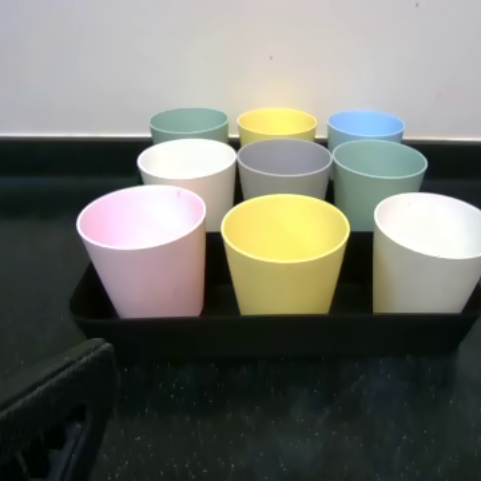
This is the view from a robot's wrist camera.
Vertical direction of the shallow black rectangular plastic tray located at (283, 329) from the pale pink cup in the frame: down
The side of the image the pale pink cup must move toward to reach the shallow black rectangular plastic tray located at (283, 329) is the right.
